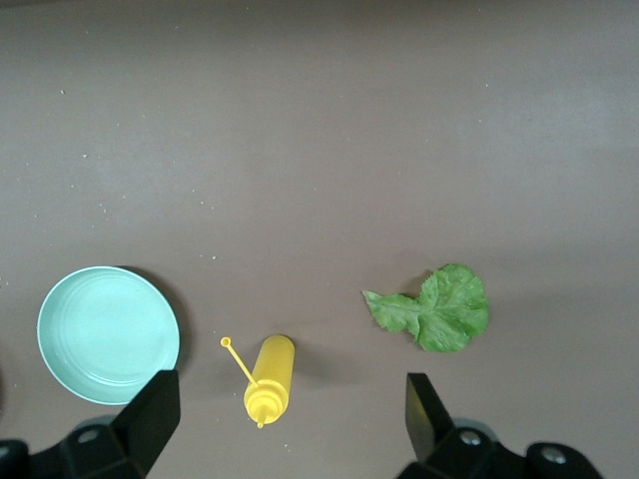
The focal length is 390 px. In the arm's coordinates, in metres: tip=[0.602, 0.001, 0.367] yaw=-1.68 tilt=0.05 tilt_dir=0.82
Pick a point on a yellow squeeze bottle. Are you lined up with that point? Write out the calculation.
Yellow squeeze bottle: at (270, 376)
Going straight down, the gripper lands at: (323, 261)
Error right in the image ≈ -0.055 m
Error up in the image ≈ -0.109 m
Image right, in the arm's axes = (cos(yaw), sin(yaw)) = (cos(-1.68), sin(-1.68)) = (-0.109, -0.994)
Image up, in the arm's axes = (-sin(yaw), cos(yaw)) = (0.994, -0.109)
Move = error right × image right + error up × image up = -0.055 × (-0.109, -0.994) + (-0.109) × (0.994, -0.109) = (-0.102, 0.067) m
Goal = tip + move = (0.602, 0.001) + (-0.102, 0.067) = (0.500, 0.068) m
Length of the move = √((-0.102)² + 0.067²) = 0.122 m
Lined up (within 0.02 m)? 0.122 ≥ 0.02, so no
